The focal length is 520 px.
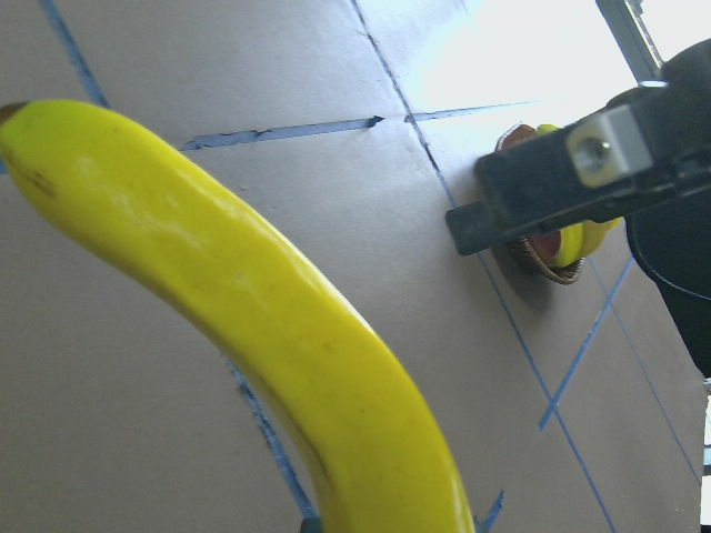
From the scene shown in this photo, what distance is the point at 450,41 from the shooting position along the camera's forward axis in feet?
2.735

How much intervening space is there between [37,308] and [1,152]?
19.0 cm

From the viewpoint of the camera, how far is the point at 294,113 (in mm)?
481

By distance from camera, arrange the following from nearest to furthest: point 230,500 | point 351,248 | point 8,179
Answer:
point 8,179 → point 230,500 → point 351,248

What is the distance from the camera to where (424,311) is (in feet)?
1.713

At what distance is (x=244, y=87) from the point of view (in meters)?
0.443

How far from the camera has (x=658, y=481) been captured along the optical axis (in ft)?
2.699

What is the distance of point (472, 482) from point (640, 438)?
0.500 metres

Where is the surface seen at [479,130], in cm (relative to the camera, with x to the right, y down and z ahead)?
(18.8, -21.2, 78.7)

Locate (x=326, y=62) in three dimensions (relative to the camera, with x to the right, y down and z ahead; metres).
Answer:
(-0.032, -0.219, 0.548)

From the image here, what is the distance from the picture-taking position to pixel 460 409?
0.507m

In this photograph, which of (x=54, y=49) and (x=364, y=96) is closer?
(x=54, y=49)

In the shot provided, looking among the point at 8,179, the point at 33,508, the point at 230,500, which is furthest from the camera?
the point at 230,500

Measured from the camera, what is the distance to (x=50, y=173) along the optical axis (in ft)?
0.339

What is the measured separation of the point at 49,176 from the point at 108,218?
1.5cm

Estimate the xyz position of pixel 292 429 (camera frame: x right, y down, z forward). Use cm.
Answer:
(-1.3, 3.4, 10.9)

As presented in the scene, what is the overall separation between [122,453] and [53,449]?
34 mm

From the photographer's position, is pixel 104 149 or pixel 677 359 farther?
pixel 677 359

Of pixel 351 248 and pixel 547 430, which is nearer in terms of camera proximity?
pixel 351 248

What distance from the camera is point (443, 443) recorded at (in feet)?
0.379

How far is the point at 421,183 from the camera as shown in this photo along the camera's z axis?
1.985 feet

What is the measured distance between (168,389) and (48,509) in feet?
0.272

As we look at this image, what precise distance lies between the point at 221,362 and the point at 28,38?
0.234m
